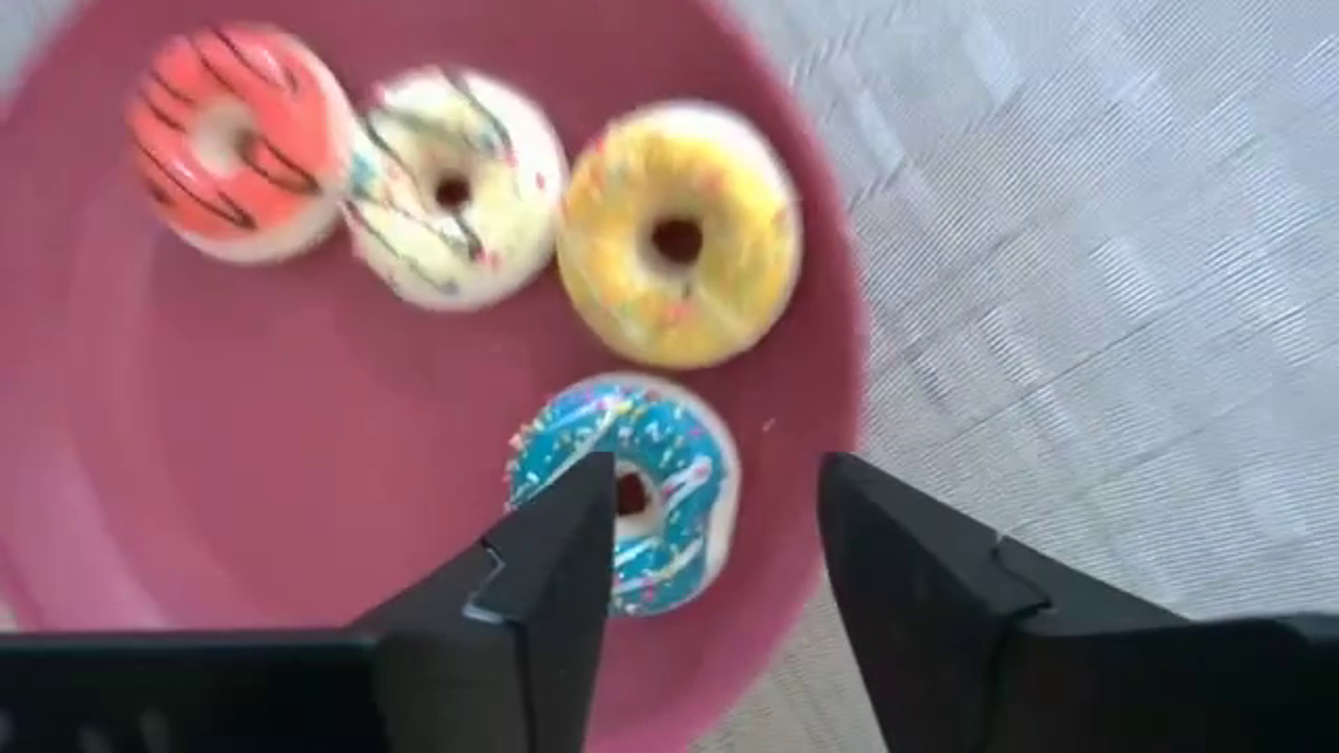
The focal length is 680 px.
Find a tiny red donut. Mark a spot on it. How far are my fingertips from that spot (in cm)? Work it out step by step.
Where the fingertips would meet: pixel (734, 493), depth ≈ 10.9 cm
Tiny red donut: pixel (239, 105), depth ≈ 14.4 cm
Forward = object depth - fingertip depth = 14.4 - 10.9 = 3.5 cm
Right of the fingertips ≈ -10.2 cm
Down from the fingertips ≈ -7.6 cm
Total distance = sqrt(forward^2 + right^2 + down^2) = sqrt(3.5^2 + (-10.2)^2 + (-7.6)^2) = 13.2 cm
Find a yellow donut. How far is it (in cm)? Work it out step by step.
Position in the image: (681, 164)
Edge pixels: (678, 103), (678, 367)
Apparent size = 367 - 103 = 264 px
True size ≈ 4.9 cm
Distance from the camera = focal length * true size / apparent size = 680 * 4.9 / 264 = 12.6 cm
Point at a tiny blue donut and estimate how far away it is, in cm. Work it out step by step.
Position in the image: (624, 415)
Edge pixels: (552, 400), (719, 570)
Apparent size = sqrt((719 - 552)^2 + (570 - 400)^2) = 238 px
True size ≈ 4.7 cm
Distance from the camera = focal length * true size / apparent size = 680 * 4.7 / 238 = 13.4 cm
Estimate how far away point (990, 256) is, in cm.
14.5
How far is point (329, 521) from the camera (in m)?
0.162
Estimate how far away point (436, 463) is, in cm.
15.9
